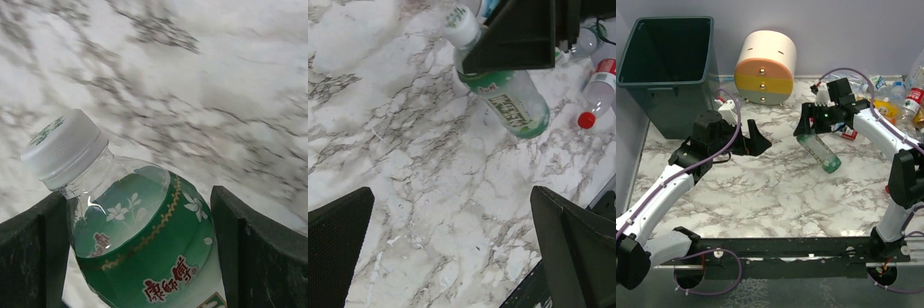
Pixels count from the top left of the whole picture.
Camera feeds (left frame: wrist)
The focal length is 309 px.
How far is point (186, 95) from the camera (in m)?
0.267
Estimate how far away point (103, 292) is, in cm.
11.4
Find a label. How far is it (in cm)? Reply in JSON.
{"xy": [150, 239], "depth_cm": 10.7}
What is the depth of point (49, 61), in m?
0.343
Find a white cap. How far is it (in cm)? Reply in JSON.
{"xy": [64, 148], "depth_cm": 10.6}
